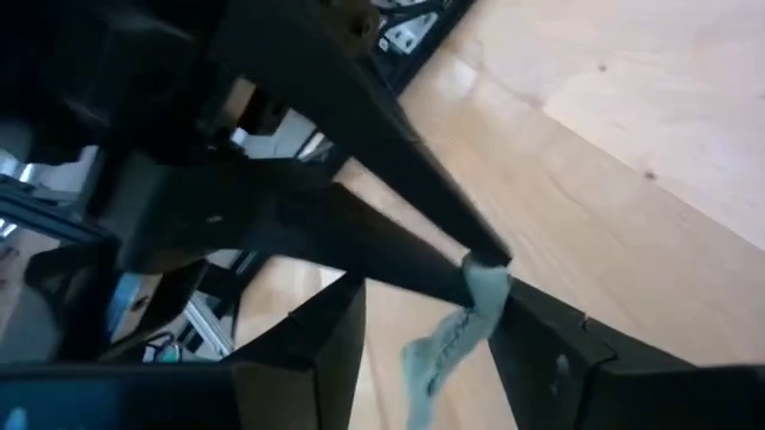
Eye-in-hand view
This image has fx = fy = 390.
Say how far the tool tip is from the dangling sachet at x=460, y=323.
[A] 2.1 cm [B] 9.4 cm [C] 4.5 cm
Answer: [A]
